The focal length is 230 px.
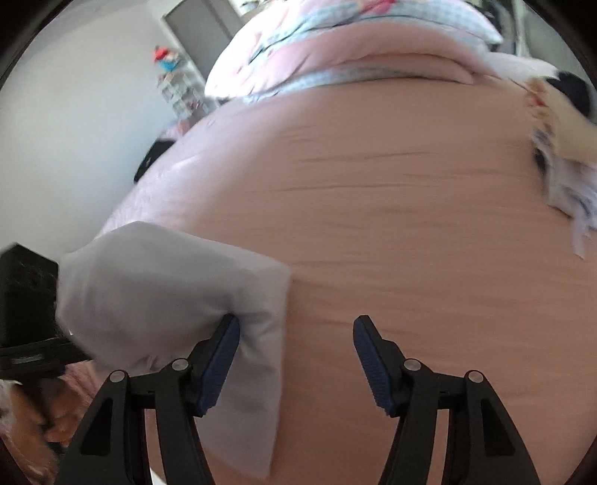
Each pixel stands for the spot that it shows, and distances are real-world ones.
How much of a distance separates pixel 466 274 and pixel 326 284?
0.118 m

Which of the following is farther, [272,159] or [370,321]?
[272,159]

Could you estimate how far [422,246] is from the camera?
174 millimetres

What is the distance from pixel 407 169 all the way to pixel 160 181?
0.750 meters

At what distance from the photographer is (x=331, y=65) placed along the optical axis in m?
0.497

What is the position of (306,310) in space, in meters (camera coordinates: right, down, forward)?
(0.006, 0.042, 0.185)

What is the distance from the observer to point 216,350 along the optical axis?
0.281ft

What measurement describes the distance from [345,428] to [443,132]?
373 millimetres

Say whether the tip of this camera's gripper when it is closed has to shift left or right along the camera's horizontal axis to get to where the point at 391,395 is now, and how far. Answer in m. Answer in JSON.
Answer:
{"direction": "right", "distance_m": 0.031}

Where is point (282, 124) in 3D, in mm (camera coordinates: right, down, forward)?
(-39, -320, 479)

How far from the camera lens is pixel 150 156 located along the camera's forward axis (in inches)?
58.50

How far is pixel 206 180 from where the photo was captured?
17.76 inches

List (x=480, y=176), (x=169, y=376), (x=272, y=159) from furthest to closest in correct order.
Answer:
(x=272, y=159), (x=480, y=176), (x=169, y=376)

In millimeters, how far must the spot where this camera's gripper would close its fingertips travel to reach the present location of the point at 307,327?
50

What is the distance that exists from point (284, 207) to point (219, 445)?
258 mm

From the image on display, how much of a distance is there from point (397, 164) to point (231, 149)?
42.9 centimetres

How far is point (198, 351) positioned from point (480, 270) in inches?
7.66

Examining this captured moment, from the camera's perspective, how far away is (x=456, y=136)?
0.235m

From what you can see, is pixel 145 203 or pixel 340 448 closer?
pixel 340 448

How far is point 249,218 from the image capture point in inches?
11.53

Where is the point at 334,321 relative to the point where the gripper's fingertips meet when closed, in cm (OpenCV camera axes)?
(2.6, 1.1, 4.1)

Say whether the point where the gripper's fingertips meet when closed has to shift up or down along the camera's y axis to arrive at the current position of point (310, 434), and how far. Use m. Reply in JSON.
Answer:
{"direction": "down", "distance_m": 0.084}

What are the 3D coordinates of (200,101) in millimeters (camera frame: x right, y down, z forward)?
(-1109, -1775, 1961)

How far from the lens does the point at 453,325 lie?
0.129 meters

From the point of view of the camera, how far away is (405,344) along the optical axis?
0.138 metres

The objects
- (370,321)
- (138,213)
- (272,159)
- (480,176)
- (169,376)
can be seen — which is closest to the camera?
(169,376)
